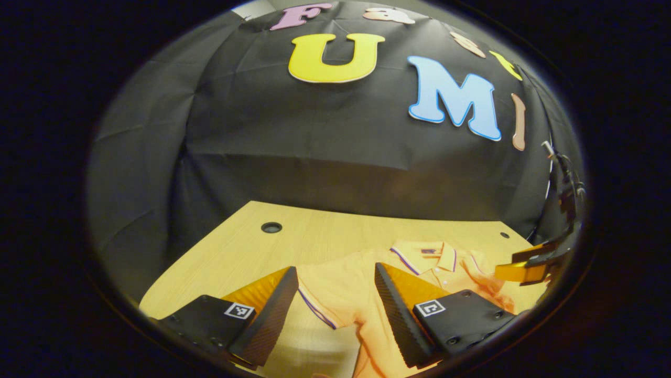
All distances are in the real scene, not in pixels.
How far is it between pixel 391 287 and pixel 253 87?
72.8 cm

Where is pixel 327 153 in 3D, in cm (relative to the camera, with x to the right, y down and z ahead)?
(-2.5, -14.1, 50.9)

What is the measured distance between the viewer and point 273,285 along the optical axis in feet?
0.34

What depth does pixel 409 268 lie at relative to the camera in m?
0.30

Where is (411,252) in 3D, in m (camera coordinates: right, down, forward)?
(0.179, 0.158, 0.346)

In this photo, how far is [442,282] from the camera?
243mm

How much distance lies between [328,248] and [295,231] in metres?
0.10

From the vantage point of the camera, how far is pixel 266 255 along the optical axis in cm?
29.8

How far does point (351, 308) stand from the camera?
20.1 cm

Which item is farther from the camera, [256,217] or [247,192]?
[247,192]

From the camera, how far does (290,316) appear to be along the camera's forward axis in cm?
17.4

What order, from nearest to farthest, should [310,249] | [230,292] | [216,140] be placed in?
[230,292] → [310,249] → [216,140]

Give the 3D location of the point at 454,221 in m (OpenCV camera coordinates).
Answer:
(0.468, 0.124, 0.530)

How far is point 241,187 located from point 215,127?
319 mm

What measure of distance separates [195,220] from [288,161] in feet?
2.25

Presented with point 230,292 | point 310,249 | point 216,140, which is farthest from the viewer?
point 216,140

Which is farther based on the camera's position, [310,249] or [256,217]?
[256,217]

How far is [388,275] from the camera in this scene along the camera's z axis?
4.51 inches

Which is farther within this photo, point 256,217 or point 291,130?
point 291,130

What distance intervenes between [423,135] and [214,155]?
788mm

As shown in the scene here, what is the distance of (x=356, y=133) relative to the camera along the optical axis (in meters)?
0.48

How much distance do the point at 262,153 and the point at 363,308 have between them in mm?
573

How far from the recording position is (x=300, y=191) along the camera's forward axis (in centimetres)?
56.2
